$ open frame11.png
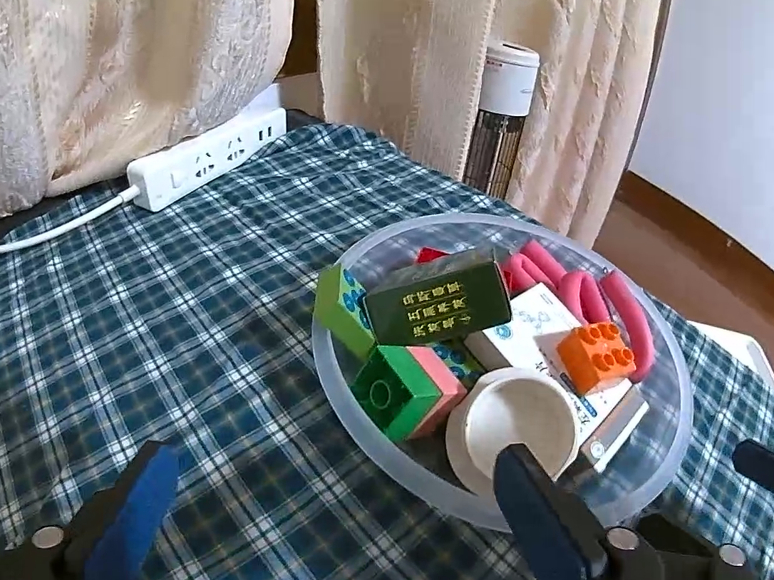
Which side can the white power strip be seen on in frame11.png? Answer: left
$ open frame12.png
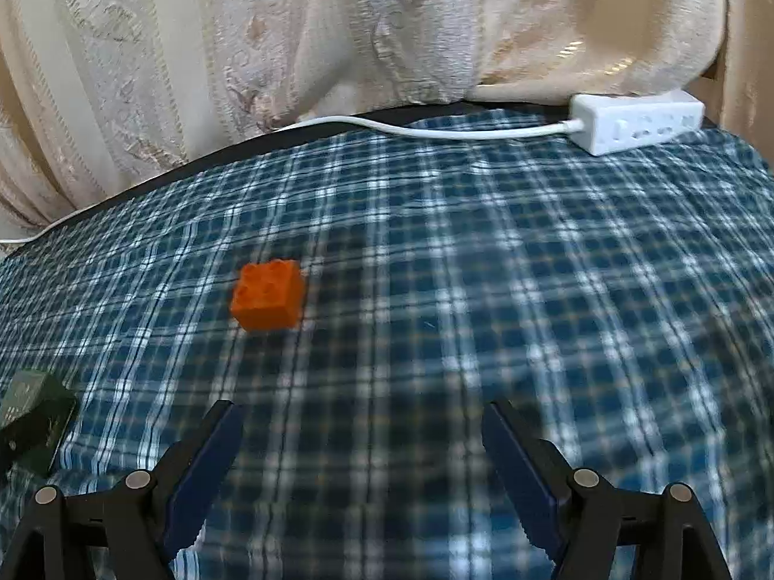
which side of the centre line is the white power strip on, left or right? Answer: right
